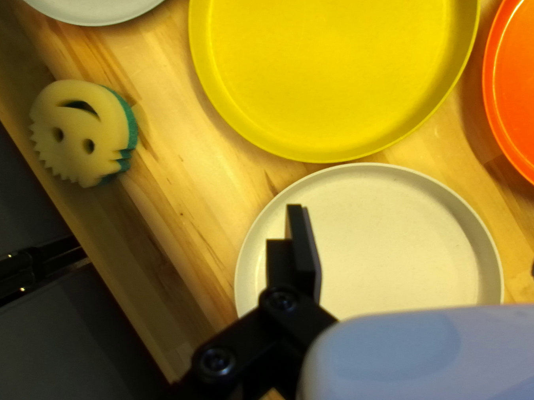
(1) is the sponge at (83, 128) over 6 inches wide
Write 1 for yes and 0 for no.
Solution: 0
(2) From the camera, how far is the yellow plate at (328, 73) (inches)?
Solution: 15.5 inches.
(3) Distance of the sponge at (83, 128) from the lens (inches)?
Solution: 16.2 inches.
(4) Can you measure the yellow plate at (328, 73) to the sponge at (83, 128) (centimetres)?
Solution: 24.1 centimetres.
